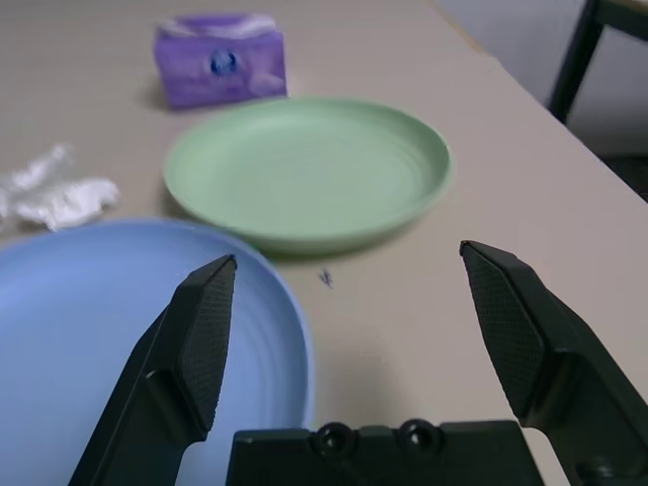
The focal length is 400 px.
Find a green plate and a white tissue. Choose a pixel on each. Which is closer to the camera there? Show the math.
Green plate: pixel (302, 174), depth ≈ 29.6 cm
White tissue: pixel (42, 194), depth ≈ 25.6 cm
Depths: 25.6 < 29.6
Closer: white tissue
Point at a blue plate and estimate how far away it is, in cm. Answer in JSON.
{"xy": [82, 291], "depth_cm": 20.3}
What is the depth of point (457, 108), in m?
0.40
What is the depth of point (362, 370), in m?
0.18
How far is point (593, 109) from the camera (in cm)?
145.4
